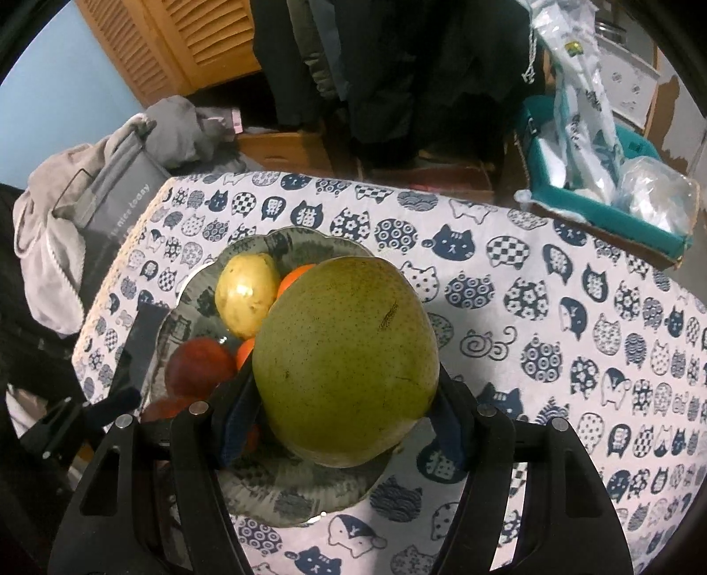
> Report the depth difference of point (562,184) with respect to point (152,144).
roughly -22.1 cm
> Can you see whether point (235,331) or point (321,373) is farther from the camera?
point (235,331)
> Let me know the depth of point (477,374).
roughly 17.2 cm
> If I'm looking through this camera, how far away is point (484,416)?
roughly 6.7 cm
